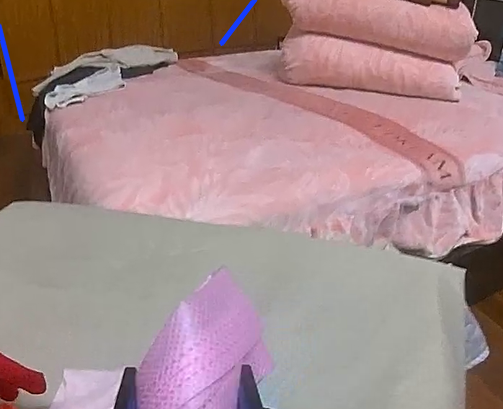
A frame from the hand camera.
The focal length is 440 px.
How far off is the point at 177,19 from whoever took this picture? 3.13 meters
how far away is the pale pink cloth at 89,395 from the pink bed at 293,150 0.69 meters
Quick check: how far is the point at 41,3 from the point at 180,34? 1.06 meters
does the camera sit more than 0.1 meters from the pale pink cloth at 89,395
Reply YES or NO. YES
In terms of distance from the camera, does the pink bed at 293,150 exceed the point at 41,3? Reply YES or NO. NO
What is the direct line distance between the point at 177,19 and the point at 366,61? 2.24 meters
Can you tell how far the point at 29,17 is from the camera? 2.60 meters
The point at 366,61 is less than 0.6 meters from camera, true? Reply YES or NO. NO
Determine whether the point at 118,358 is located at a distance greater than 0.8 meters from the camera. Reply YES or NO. NO
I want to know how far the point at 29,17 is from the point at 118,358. 3.03 meters
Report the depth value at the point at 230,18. 3.32 meters
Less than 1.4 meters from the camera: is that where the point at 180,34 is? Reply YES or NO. NO
